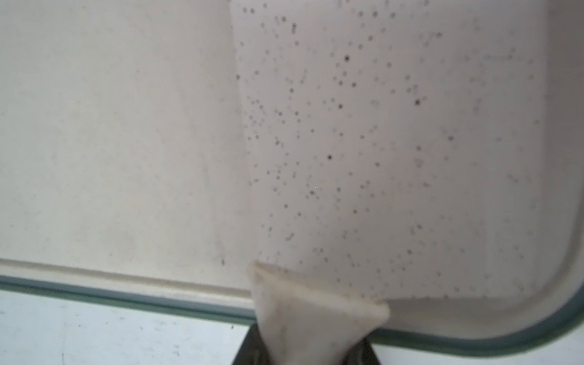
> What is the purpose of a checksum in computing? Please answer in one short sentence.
A checksum is used to detect errors in stored or transmitted data.
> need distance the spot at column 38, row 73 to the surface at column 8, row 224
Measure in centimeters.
6.1
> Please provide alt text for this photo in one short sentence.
A blurry close-up shows a pale, speckled panel on an off-white surface with a dark green rim, with a pale object at the bottom edge.
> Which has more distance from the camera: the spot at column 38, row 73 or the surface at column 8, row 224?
surface at column 8, row 224
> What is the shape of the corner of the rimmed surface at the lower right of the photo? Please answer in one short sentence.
The corner is rounded.
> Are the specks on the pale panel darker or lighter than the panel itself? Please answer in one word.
Darker.
